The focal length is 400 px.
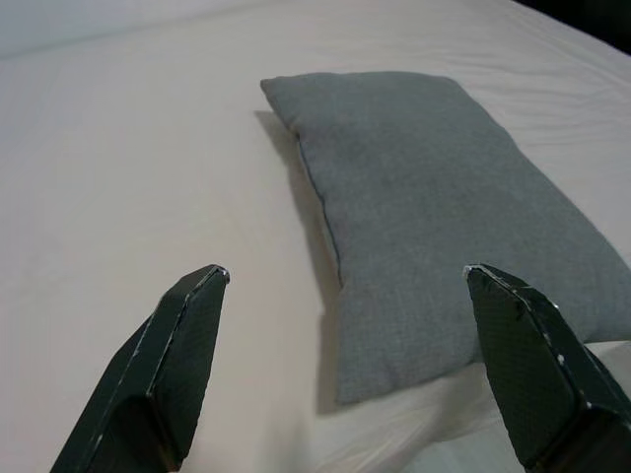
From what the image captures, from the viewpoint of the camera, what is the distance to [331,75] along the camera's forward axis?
1.577 feet

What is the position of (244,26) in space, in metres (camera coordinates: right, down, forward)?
(-0.146, -0.414, 0.794)

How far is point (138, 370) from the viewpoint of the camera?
6.9cm

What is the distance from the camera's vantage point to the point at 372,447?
0.313m

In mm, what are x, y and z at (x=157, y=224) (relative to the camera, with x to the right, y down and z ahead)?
(-173, -11, 433)

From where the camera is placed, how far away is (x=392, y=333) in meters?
0.277

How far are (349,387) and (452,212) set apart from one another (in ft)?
0.534

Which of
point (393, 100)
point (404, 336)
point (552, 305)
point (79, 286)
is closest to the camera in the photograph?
point (552, 305)

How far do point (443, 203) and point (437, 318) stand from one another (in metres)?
0.105

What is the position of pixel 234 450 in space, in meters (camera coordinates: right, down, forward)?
(-0.062, 0.160, 0.296)

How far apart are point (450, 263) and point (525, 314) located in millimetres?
224

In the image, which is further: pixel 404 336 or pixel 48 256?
pixel 48 256

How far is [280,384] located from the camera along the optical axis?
326mm

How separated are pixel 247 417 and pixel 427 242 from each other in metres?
0.193

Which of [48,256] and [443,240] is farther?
[48,256]

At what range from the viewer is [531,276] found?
0.313 metres

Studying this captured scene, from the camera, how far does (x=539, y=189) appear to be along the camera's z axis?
0.362m

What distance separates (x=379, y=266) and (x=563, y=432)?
23.5cm

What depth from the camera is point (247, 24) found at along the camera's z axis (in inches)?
31.40

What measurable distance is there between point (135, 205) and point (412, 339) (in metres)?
0.338

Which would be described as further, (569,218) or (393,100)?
(393,100)

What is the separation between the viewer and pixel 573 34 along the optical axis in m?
0.857

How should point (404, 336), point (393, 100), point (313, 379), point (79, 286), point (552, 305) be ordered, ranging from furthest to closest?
point (393, 100)
point (79, 286)
point (313, 379)
point (404, 336)
point (552, 305)
